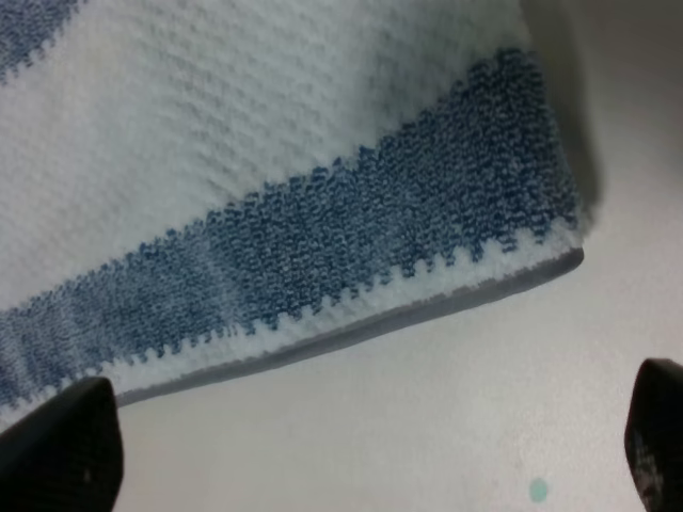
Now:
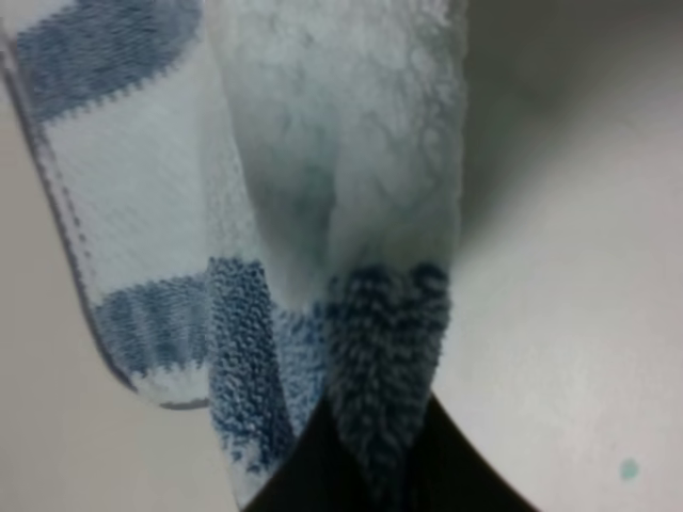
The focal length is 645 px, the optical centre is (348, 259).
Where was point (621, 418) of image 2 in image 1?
[522, 430]
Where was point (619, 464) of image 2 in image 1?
[526, 484]
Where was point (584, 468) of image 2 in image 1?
[489, 491]
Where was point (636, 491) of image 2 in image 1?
out of view
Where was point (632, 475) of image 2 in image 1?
[541, 496]
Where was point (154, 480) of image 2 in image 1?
out of view
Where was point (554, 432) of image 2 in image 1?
[452, 450]
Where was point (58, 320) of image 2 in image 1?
out of view
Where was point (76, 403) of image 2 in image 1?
out of view
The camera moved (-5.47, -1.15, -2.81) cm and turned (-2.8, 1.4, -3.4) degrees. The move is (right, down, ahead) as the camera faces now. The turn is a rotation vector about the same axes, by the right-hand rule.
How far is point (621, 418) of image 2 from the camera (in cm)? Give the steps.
In image 1: (522, 430)
Lens distortion: small
Without the rotation = (522, 430) rotated by (2.8, -1.4, 3.4) degrees = (494, 405)
Disparity in x = 494 - 621 = -127 px
Pixels from centre = 494 - 348 = 146 px
Depth = (focal length * move right - pixels from centre * move ahead) / disparity = (645 * (-5.47) - 146 * (-2.81)) / (-127) = (-3528.15 - (-410.26)) / (-127) = -3117.89 / (-127) = 24.6 cm
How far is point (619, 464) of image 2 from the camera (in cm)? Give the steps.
In image 1: (526, 484)
Lens distortion: small
Without the rotation = (526, 484) rotated by (2.8, -1.4, 3.4) degrees = (494, 457)
Disparity in x = 494 - 619 = -125 px
Pixels from centre = 494 - 348 = 146 px
Depth = (focal length * move right - pixels from centre * move ahead) / disparity = (645 * (-5.47) - 146 * (-2.81)) / (-125) = (-3528.15 - (-410.26)) / (-125) = -3117.89 / (-125) = 24.9 cm
